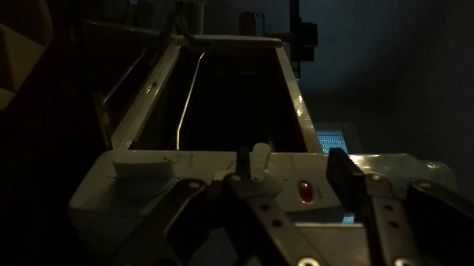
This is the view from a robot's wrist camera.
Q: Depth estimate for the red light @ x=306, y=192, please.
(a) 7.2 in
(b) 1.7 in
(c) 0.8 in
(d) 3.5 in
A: (a)
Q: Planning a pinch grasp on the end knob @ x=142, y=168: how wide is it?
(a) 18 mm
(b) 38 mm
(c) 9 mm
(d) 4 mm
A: (b)
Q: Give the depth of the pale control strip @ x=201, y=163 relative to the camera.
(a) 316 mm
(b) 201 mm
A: (b)
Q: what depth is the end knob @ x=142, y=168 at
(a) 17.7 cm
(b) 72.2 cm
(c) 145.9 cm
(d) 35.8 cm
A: (a)
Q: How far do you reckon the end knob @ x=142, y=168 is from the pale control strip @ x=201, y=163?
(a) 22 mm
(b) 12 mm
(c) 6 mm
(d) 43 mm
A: (d)
